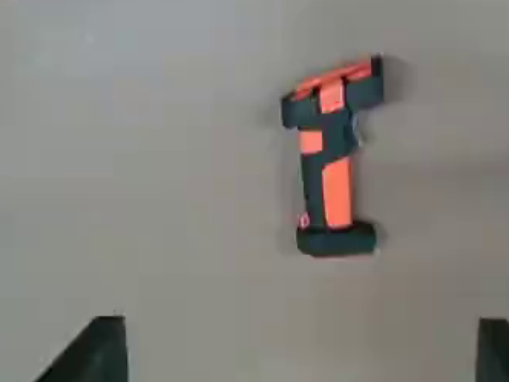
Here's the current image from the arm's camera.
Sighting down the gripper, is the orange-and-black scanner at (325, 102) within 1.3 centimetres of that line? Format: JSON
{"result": false}
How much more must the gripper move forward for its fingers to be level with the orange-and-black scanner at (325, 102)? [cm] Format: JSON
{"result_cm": 39.9}
